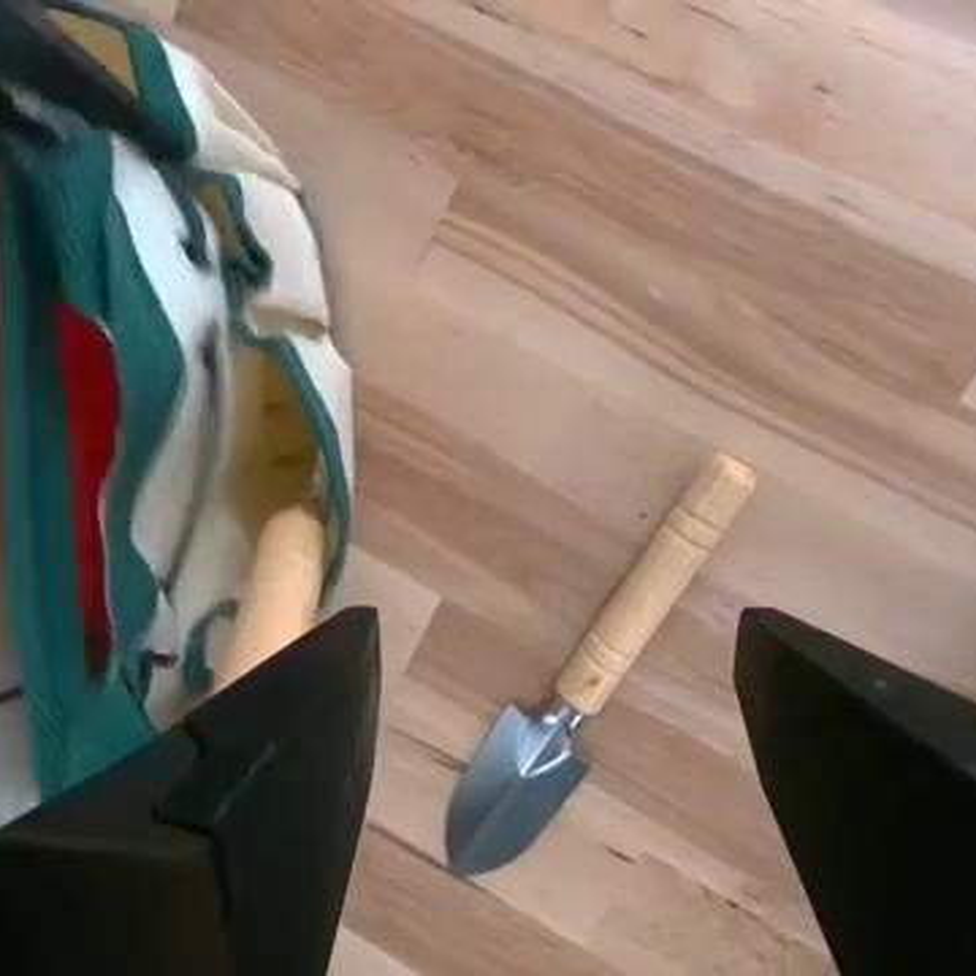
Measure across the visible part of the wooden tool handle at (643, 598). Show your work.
Real span ≈ 9.1 cm
Opposite edges: (571, 702), (739, 462)
Span in pixels = √((739 − 571)² + (702 − 462)²) = 293 px
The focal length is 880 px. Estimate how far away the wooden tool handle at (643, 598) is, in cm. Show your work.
Depth = focal length × real span / span in pixels = 880 × 9.1 / 293 = 27.3 cm
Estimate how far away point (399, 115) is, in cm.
28.5
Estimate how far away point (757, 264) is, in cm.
26.4
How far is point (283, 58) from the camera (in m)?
0.293
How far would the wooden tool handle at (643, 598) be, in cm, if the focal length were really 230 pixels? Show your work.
Depth = focal length × real span / span in pixels = 230 × 9.1 / 293 = 7.1 cm
